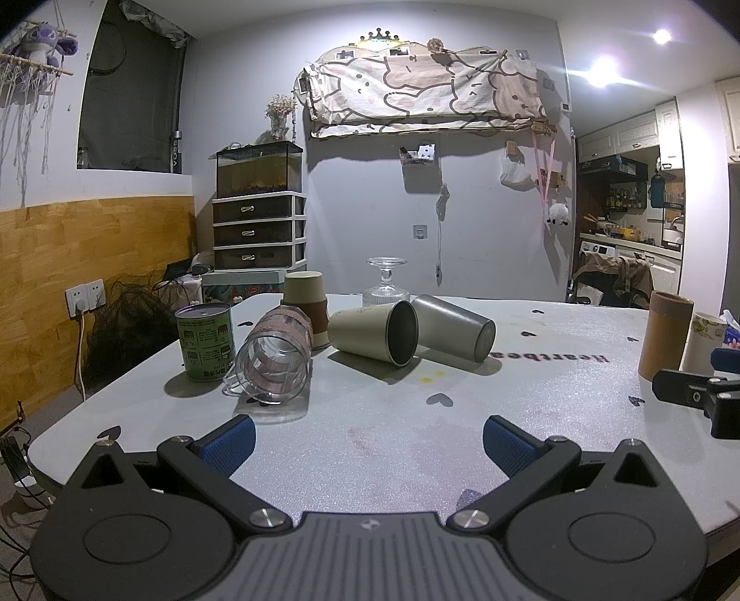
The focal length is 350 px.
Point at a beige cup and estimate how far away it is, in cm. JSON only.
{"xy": [384, 332], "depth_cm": 39.4}
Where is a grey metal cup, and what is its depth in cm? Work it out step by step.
Position in the image: (451, 328)
Edges: (417, 316), (492, 346)
Span in the image = √((492 − 417)² + (346 − 316)²) = 81 px
Real span ≈ 10.8 cm
Distance = focal length × real span ÷ span in the image = 350 × 10.8 ÷ 81 = 46.7 cm
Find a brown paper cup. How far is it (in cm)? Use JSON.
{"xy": [666, 322], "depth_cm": 32.8}
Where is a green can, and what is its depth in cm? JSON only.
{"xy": [204, 326], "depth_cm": 36.5}
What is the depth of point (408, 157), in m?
1.180
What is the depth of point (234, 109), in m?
1.187
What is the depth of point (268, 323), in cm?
35.6
